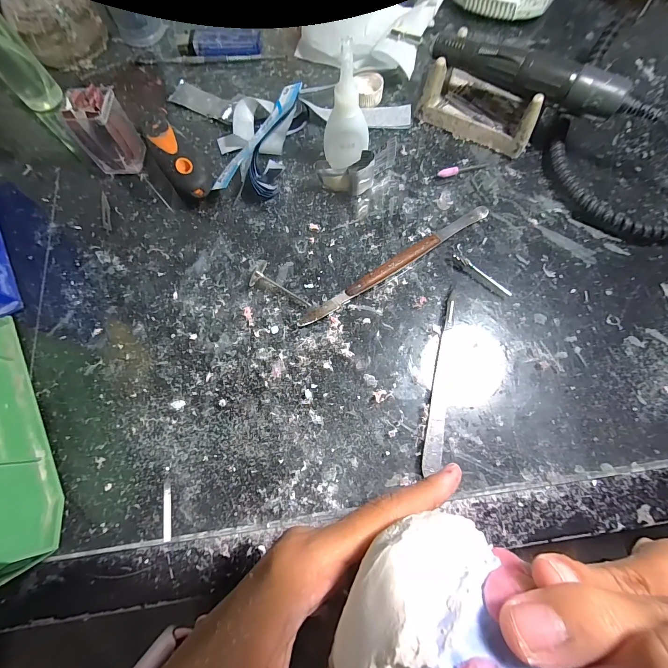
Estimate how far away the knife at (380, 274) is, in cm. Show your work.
Opposite edges: (298, 325), (487, 208)
True size parallel to the image plane ≈ 17.0 cm
Size in the image = √((487 − 298)² + (325 − 208)²) = 222 px
Focal length ≈ 320 px
Depth = focal length × true size ÷ size in the image = 320 × 17.0 ÷ 222 = 24.5 cm
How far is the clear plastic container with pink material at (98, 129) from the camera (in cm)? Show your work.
Opposite edges: (78, 88), (130, 174)
True size parallel to the image plane ≈ 8.2 cm
Size in the image = √((130 − 78)² + (174 − 88)²) = 100 px
Depth = focal length × true size ÷ size in the image = 320 × 8.2 ÷ 100 = 26.2 cm
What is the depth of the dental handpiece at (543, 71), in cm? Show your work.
Opposite edges: (433, 43), (624, 102)
True size parallel to the image plane ≈ 15.0 cm
Size in the image = √((624 − 433)² + (102 − 43)²) = 200 px
Depth = focal length × true size ÷ size in the image = 320 × 15.0 ÷ 200 = 24.0 cm
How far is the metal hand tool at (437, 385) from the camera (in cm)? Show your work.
Opposite edges: (448, 295), (431, 474)
True size parallel to the image plane ≈ 12.4 cm
Size in the image = √((448 − 431)² + (474 − 295)²) = 180 px
Depth = focal length × true size ÷ size in the image = 320 × 12.4 ÷ 180 = 22.0 cm
